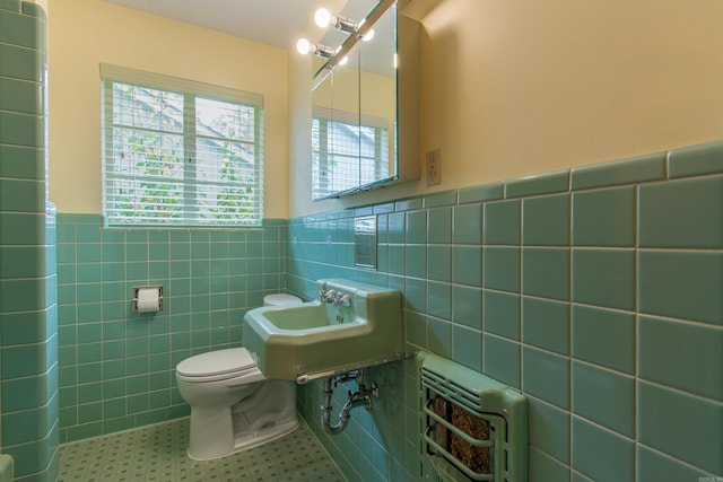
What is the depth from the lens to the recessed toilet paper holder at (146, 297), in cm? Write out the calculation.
Opposite edges: (132, 299), (163, 299)
Real size across the view ≈ 18.5 cm
Apparent size = 163 − 132 = 31 px
Focal length ≈ 330 px
Depth = focal length × real size / apparent size = 330 × 18.5 / 31 = 196.9 cm
